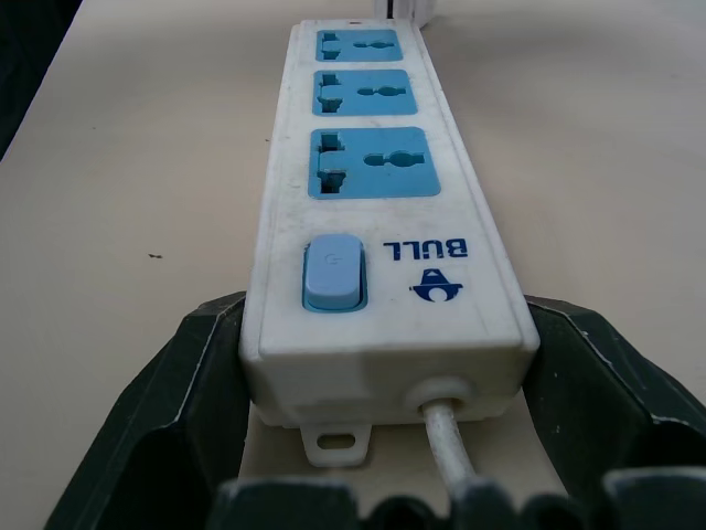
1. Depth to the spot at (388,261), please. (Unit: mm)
That's 86 millimetres.
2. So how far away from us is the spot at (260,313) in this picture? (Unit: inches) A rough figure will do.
Maybe 3 inches.
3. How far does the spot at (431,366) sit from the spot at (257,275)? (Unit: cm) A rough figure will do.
Around 4 centimetres, point to point.
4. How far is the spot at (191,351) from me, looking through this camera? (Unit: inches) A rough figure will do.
3 inches from the camera.
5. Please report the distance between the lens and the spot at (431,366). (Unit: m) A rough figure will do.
0.08 metres.
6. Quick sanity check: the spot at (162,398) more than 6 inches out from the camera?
No.
